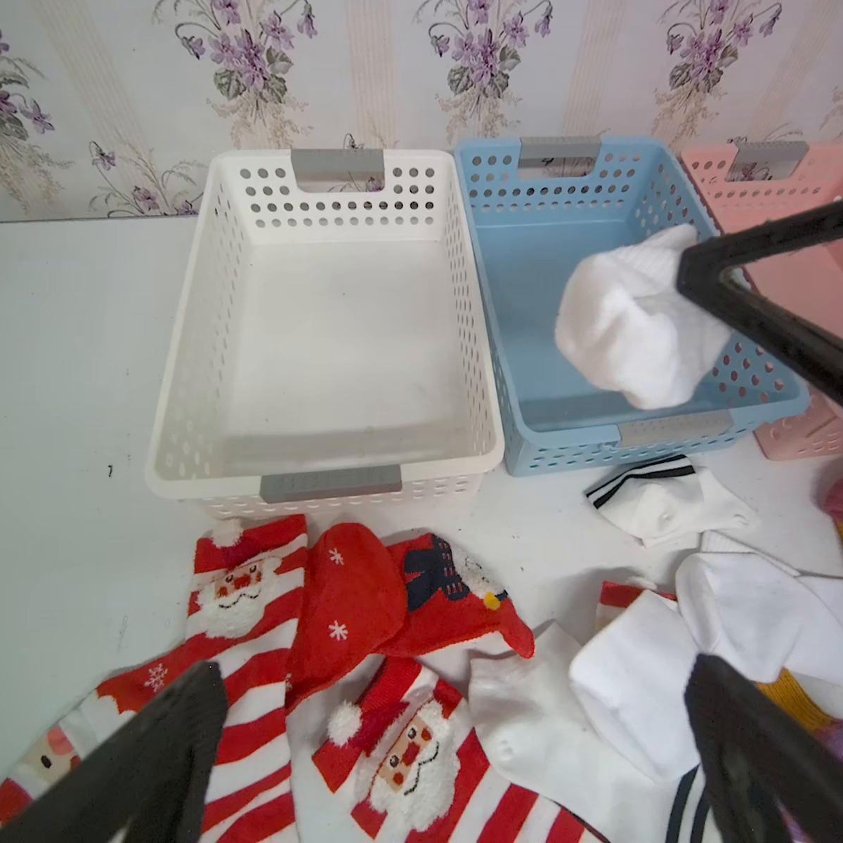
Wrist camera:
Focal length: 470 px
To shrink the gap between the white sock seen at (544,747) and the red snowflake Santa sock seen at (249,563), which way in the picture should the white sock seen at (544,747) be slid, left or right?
left
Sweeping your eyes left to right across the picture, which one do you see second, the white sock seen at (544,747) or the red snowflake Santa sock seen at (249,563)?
the white sock
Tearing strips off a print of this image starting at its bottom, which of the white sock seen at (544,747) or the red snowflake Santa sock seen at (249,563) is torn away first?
the white sock
